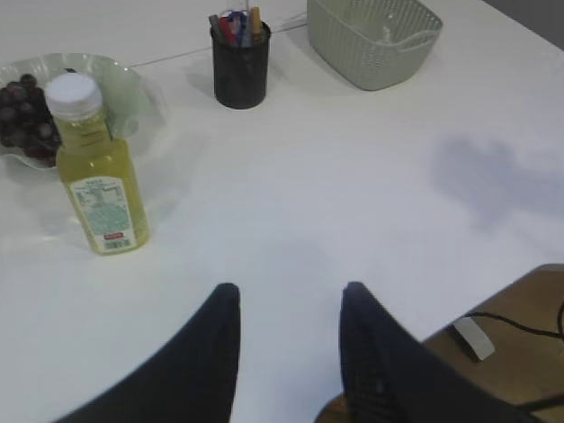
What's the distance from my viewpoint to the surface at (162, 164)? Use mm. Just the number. 576
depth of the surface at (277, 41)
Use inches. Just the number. 30.1
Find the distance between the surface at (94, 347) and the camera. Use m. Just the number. 0.431
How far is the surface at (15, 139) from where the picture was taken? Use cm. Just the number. 50.0
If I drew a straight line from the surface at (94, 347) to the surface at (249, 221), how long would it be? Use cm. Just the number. 20.9
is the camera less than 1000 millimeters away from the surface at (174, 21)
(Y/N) Y.
